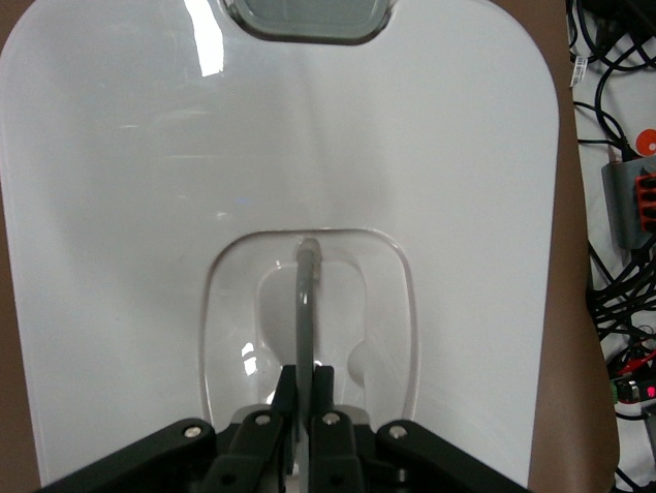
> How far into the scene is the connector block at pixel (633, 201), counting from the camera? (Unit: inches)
I'd say 15.9 in.
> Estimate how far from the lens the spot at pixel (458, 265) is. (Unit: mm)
Close to 177 mm.
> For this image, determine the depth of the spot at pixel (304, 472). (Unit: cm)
It's roughly 13.8 cm from the lens.
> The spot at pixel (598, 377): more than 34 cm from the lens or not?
yes
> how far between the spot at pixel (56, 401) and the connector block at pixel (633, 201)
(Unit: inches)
roughly 19.6 in
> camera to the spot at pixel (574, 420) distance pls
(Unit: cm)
The depth is 44.8 cm.
